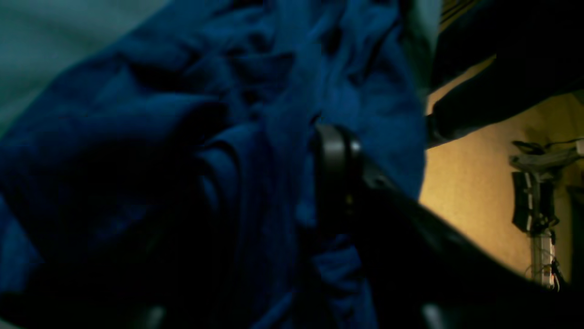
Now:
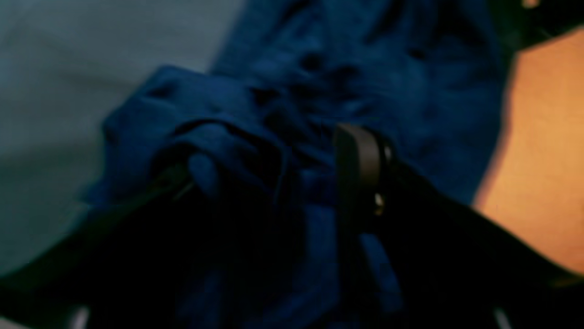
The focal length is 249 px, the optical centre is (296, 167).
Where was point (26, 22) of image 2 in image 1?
out of view
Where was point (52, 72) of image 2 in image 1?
out of view
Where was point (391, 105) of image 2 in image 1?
[335, 106]
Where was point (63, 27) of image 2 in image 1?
out of view
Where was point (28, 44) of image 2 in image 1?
out of view
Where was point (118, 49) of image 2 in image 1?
out of view
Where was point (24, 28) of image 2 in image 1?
out of view
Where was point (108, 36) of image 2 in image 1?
out of view
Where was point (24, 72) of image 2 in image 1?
out of view
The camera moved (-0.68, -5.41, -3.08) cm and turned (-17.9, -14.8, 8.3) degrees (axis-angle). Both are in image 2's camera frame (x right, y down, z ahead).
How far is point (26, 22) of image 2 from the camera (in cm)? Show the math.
Match in image 1: out of view, so can't triangulate
Depth by eye ≈ 16.1 cm
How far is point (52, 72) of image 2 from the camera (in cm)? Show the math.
Match in image 1: out of view, so can't triangulate
Depth by eye ≈ 16.2 cm
